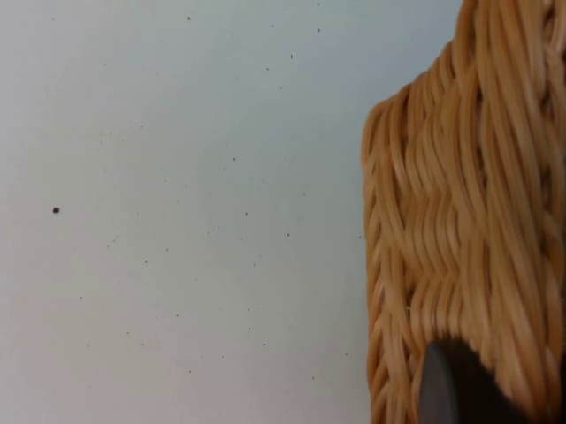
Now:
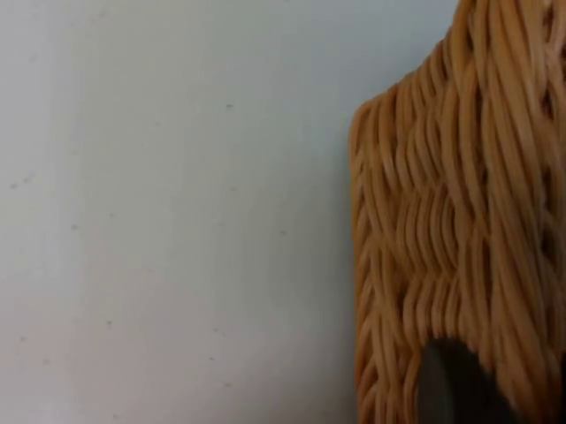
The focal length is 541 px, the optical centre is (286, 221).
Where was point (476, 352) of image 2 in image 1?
on the gripper
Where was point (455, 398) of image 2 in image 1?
on the gripper
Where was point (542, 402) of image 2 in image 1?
on the gripper
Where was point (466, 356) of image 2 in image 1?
on the gripper
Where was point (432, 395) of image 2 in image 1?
on the gripper
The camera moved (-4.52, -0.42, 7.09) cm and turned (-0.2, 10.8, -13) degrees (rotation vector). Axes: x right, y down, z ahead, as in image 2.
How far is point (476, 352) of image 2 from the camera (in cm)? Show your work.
In image 1: it moves with the camera, so can't triangulate
Depth by eye ~ 10.1 cm
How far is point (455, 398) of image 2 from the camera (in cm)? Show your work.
In image 1: it moves with the camera, so can't triangulate
Depth by eye ~ 9.3 cm
